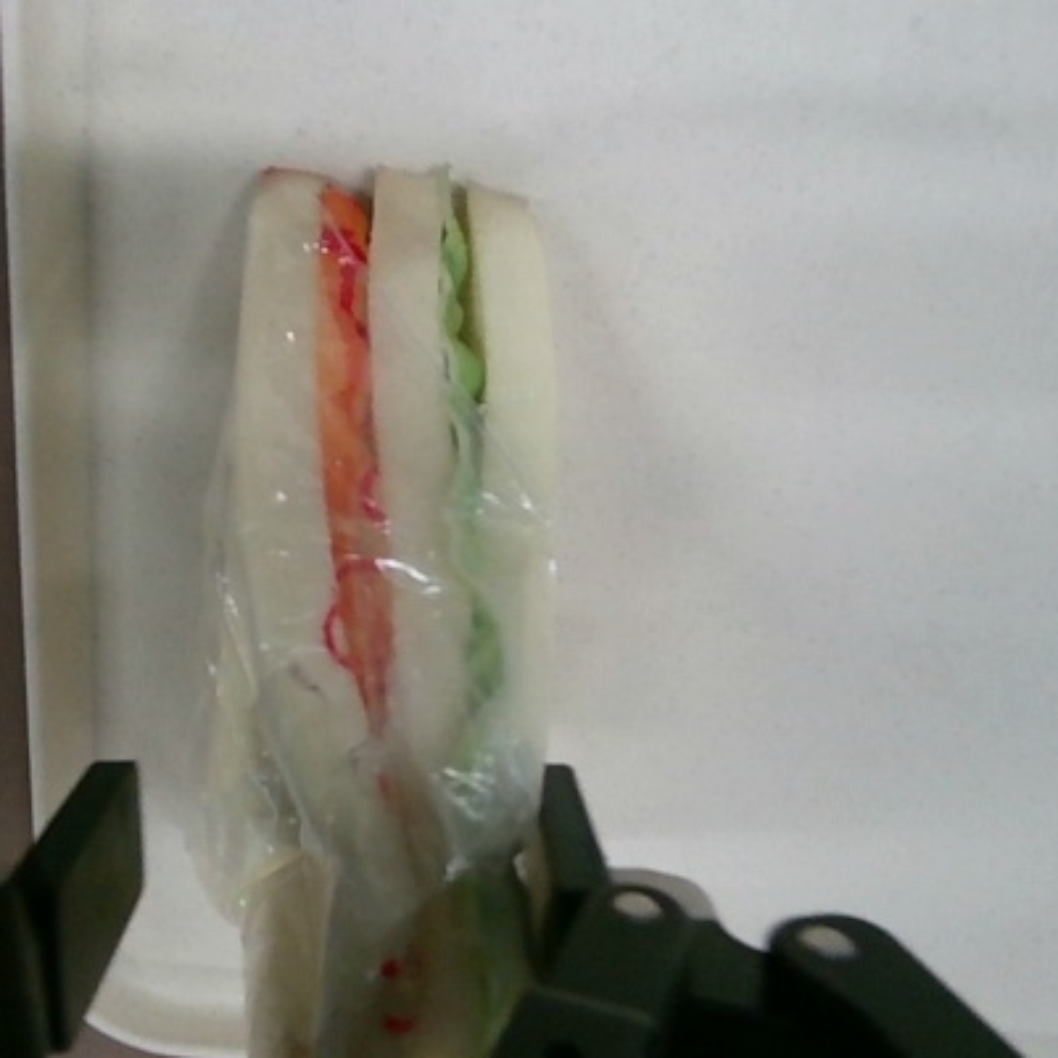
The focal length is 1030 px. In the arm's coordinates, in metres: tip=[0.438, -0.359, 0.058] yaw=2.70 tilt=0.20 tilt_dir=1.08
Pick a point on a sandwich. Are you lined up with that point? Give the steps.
Sandwich: at (394, 597)
Spot straight below the gripper: (337, 805)
Gap right in the image ≈ 0.009 m
Gap up in the image ≈ 0.042 m
Image right, in the arm's axes = (cos(yaw), sin(yaw)) = (cos(2.70), sin(2.70)) = (-0.904, 0.427)
Image up, in the arm's axes = (-sin(yaw), cos(yaw)) = (-0.427, -0.904)
Move = gap right × image right + gap up × image up = 0.009 × (-0.904, 0.427) + 0.042 × (-0.427, -0.904) = (-0.026, -0.034) m
Goal = tip + move = (0.438, -0.359) + (-0.026, -0.034) = (0.412, -0.393) m
Distance to move = √((-0.026)² + (-0.034)²) = 0.043 m
Lined up (within 0.02 m)? 0.043 ≥ 0.02, so no
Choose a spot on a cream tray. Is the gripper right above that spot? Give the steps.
Cream tray: at (882, 360)
Spot straight below the gripper: (337, 805)
Gap right in the image ≈ 0.101 m
Gap up in the image ≈ 0.059 m
Image right, in the arm's axes = (cos(yaw), sin(yaw)) = (cos(2.70), sin(2.70)) = (-0.904, 0.427)
Image up, in the arm's axes = (-sin(yaw), cos(yaw)) = (-0.427, -0.904)
Move = gap right × image right + gap up × image up = 0.101 × (-0.904, 0.427) + 0.059 × (-0.427, -0.904) = (-0.116, -0.010) m
Goal = tip + move = (0.438, -0.359) + (-0.116, -0.010) = (0.322, -0.369) m
Distance to move = √((-0.116)² + (-0.010)²) = 0.116 m
Lined up (within 0.02 m)? 0.116 ≥ 0.02, so no
